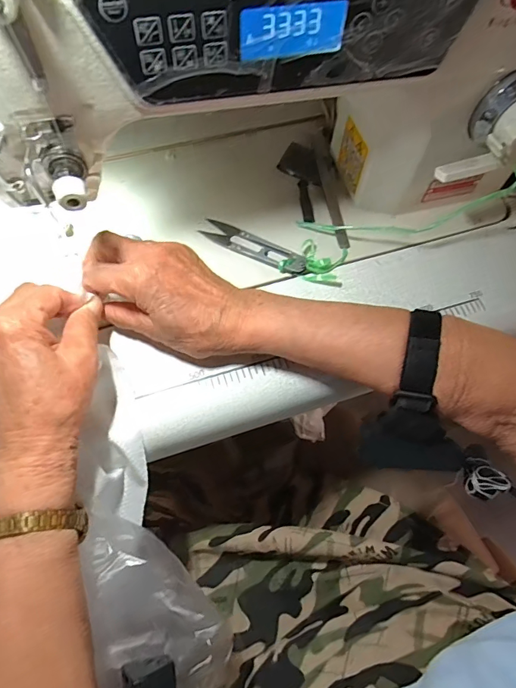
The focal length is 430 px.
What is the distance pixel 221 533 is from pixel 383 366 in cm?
27.3

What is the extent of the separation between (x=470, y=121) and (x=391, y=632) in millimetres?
398

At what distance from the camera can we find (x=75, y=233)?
14.71 inches

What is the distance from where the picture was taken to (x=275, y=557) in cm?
45.4

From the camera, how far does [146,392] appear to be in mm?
326

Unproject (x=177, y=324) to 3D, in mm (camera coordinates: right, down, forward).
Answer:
(-56, -13, 301)

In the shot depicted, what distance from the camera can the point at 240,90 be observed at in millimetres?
246

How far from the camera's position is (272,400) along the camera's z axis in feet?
1.100

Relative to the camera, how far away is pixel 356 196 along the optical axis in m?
0.393

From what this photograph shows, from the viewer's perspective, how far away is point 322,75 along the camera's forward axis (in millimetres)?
250

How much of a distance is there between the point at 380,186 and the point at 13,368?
0.314m

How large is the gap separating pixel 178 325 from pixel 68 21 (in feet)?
0.558

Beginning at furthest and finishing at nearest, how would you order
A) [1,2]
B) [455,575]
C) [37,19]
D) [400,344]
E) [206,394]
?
[455,575]
[206,394]
[400,344]
[37,19]
[1,2]

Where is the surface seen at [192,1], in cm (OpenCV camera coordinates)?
(-3.0, -15.8, 20.2)

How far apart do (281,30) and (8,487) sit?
0.944ft

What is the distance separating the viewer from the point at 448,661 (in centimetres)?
25.6

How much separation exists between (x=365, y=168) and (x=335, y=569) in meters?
0.393

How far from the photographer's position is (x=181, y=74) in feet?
0.750

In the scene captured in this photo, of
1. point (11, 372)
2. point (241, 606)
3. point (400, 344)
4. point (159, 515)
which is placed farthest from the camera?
point (159, 515)

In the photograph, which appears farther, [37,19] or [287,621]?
[287,621]

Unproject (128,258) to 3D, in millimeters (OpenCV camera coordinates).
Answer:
(-89, -59, 302)

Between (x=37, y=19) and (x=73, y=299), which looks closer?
(x=37, y=19)

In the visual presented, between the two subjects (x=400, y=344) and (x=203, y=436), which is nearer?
(x=400, y=344)
